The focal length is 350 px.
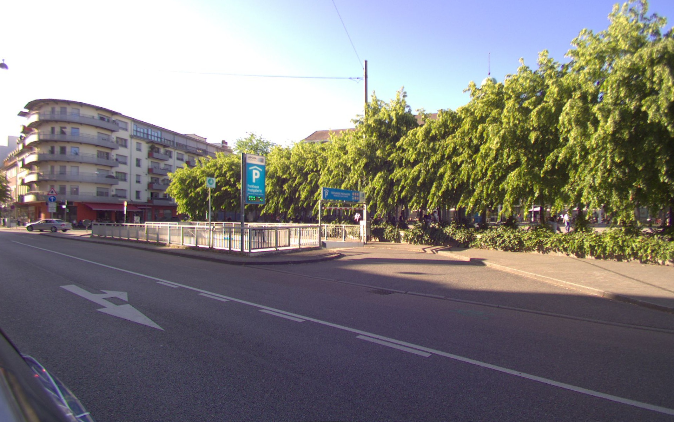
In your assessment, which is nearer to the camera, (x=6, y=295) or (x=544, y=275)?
(x=6, y=295)

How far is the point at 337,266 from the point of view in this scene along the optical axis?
11745mm

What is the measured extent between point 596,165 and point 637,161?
1.02 meters

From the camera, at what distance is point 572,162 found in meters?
12.0

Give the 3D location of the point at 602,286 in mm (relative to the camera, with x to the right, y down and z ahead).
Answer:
(5822, 1607, 7529)

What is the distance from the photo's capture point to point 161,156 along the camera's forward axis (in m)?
65.9

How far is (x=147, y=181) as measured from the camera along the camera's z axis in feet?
211

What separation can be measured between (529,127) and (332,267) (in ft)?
29.2

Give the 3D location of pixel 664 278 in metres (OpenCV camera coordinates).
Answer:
(8.05, 1.61, 8.48)

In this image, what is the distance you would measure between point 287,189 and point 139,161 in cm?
4728

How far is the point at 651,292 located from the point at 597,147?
19.8 feet

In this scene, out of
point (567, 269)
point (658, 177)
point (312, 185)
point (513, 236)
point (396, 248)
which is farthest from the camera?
point (312, 185)

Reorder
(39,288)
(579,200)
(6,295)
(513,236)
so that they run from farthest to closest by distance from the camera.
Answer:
(513,236) → (579,200) → (39,288) → (6,295)

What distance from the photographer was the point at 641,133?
10535 mm

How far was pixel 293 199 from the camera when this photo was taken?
27994mm

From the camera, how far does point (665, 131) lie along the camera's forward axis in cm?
997

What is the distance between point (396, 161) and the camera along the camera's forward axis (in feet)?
60.1

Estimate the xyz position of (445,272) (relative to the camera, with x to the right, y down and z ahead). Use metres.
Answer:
(3.30, 1.76, 10.17)

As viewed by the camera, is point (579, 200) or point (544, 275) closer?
point (544, 275)

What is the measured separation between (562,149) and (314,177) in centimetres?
1679

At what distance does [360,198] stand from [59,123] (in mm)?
53992

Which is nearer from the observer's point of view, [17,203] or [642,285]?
[642,285]

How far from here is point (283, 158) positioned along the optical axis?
99.7 feet
